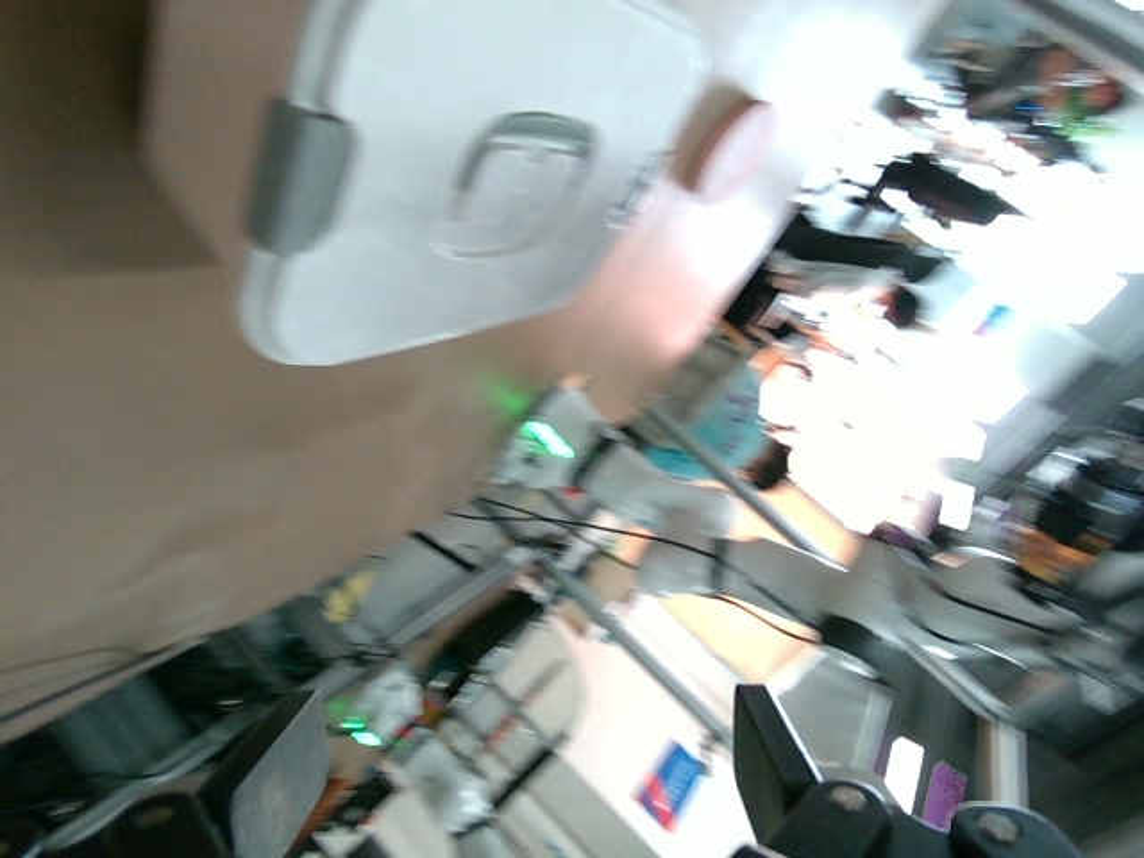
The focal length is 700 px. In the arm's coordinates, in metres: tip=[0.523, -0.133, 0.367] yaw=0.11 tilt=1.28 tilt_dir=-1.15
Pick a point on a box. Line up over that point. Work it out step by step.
Box: at (483, 163)
Where the gripper would land: left of the picture
Error right in the picture ~ 0.163 m
Error up in the picture ~ -0.124 m
Picture right, in the arm's axes = (cos(yaw), sin(yaw)) = (cos(0.11), sin(0.11)) = (0.994, 0.110)
Picture up, in the arm's axes = (-sin(yaw), cos(yaw)) = (-0.110, 0.994)
Move = error right * picture right + error up * picture up = 0.163 * (0.994, 0.110) + (-0.124) * (-0.110, 0.994) = (0.176, -0.105) m
New position = tip + move = (0.523, -0.133) + (0.176, -0.105) = (0.699, -0.238) m
Distance to move = sqrt(0.176**2 + (-0.105)**2) = 0.205 m
Lined up before the move (within 0.02 m)? 0.205 >= 0.02, so no
